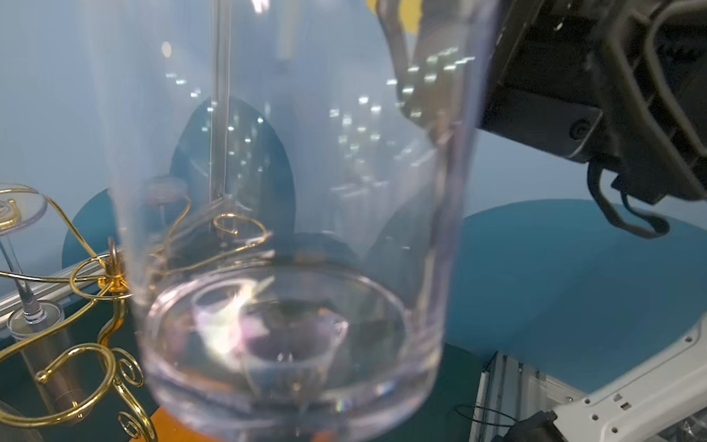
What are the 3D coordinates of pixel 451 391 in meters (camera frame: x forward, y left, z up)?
(0.660, -0.173, -0.292)

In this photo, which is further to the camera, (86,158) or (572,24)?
(86,158)

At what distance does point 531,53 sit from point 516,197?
1.768 feet

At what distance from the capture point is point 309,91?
13.4cm

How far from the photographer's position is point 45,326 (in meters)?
0.26

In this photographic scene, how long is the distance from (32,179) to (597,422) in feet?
2.63

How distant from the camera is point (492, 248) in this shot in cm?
73.6

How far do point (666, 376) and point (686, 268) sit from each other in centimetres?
29.6

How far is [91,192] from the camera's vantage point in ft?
1.88

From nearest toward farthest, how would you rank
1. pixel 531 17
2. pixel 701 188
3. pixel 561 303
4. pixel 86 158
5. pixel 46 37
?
pixel 701 188, pixel 531 17, pixel 46 37, pixel 86 158, pixel 561 303

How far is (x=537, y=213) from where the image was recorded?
2.280 ft

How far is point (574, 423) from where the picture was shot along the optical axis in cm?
43.7

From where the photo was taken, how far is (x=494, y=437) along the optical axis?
1.952 feet

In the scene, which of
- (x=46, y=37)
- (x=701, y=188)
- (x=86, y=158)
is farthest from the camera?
(x=86, y=158)

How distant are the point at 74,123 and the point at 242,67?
1.852 ft

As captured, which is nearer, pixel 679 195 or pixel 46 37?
pixel 679 195

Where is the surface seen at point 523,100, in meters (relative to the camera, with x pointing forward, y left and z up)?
(0.198, -0.077, 0.051)

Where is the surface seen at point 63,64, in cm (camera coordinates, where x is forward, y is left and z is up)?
(48.9, 42.6, 21.5)

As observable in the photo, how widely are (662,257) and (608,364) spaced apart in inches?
8.06

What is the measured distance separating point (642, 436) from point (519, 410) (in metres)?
0.27

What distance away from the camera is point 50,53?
47.0cm

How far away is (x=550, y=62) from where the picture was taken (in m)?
0.19

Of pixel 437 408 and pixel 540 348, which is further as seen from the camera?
pixel 540 348
